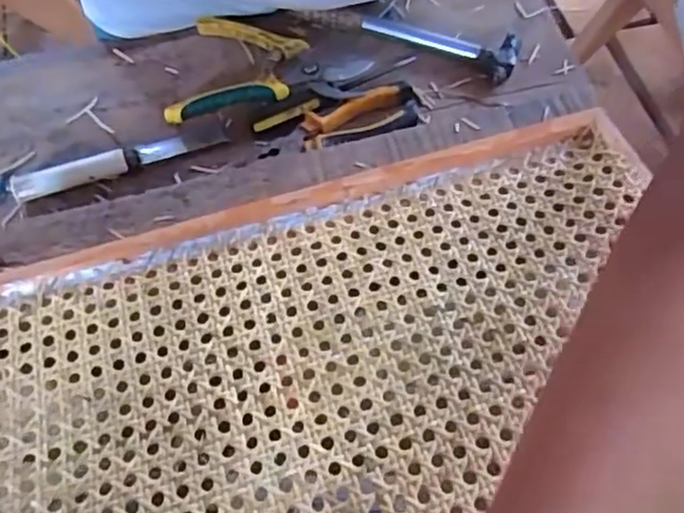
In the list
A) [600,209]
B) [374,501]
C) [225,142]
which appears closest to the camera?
[374,501]

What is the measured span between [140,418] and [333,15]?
17.36 inches

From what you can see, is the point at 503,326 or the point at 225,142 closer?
the point at 503,326

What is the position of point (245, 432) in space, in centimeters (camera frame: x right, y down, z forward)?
(-5.3, 9.7, 36.2)

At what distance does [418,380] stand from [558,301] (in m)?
0.096

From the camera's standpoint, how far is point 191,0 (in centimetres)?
61.7

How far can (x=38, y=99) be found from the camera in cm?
63.5

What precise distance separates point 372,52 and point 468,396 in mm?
396

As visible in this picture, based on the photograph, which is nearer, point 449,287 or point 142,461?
point 142,461

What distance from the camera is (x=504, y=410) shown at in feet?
1.168

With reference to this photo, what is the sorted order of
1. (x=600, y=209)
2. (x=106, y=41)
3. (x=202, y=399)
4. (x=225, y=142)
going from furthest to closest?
(x=106, y=41) > (x=225, y=142) > (x=600, y=209) > (x=202, y=399)

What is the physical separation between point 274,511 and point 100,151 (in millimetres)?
389

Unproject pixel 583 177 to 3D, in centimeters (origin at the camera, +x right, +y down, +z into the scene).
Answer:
(16.1, -5.3, 43.5)

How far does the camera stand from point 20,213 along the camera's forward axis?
22.66 inches

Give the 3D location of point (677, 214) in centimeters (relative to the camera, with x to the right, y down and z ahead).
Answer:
(12.5, -1.6, 24.0)

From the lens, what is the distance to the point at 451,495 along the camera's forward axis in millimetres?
335

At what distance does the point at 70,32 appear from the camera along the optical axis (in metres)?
1.575

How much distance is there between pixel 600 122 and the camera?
45.5 centimetres

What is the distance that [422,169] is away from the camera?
0.445 meters

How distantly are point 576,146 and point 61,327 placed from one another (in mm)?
360

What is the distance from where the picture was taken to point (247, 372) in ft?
1.247

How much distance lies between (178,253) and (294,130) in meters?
0.203
